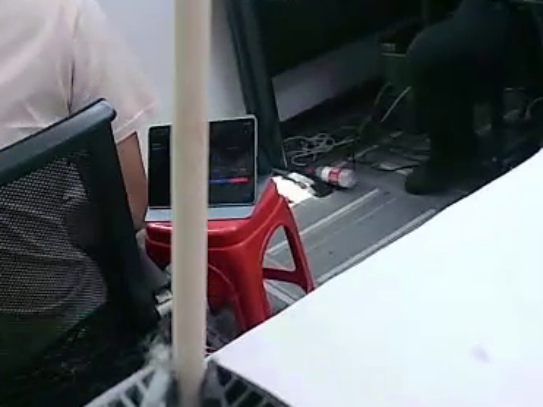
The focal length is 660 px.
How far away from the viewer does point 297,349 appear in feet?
1.913

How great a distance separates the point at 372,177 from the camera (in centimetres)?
238.9

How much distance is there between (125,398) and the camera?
110 millimetres

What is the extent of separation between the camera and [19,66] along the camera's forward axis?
76.6 centimetres

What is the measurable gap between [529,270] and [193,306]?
55.0 cm

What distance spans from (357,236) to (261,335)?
151.0cm

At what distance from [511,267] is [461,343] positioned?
11.2 centimetres

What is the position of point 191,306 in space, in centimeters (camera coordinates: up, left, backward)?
(-2.0, 1.5, -12.5)

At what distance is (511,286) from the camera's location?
23.65 inches

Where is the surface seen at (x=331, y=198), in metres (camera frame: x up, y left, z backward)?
(0.017, -0.208, -2.331)

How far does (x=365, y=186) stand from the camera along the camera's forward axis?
2351 mm

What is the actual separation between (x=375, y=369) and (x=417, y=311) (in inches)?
3.13

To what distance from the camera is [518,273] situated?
0.614 m

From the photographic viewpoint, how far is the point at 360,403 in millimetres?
514

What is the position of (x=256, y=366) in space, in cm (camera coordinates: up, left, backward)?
(-14.3, 1.3, -57.3)

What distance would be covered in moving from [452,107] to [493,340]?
5.471ft

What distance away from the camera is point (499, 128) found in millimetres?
2251
